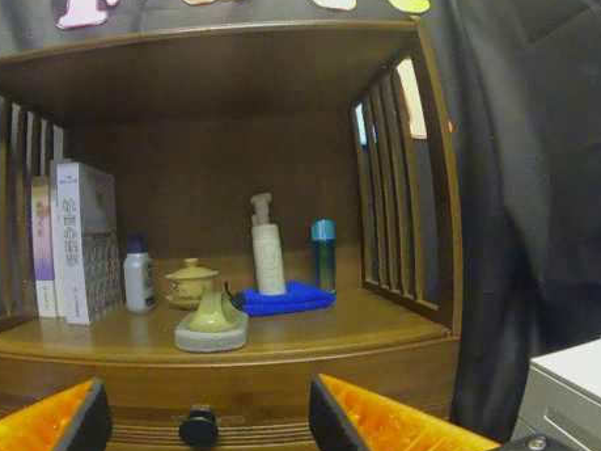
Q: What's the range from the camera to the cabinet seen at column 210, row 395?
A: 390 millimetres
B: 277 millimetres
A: A
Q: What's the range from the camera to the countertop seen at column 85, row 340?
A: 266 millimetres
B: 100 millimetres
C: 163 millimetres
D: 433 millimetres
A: D
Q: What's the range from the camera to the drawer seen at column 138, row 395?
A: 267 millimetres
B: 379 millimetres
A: B
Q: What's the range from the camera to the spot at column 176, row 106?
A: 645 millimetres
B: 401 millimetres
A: A
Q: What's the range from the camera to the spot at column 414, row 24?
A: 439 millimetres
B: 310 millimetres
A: A
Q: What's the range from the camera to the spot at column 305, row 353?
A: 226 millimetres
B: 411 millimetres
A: B
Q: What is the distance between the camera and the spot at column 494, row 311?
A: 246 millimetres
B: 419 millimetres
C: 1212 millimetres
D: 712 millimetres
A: C
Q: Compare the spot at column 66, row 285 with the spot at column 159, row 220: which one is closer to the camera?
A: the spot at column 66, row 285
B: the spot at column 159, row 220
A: A
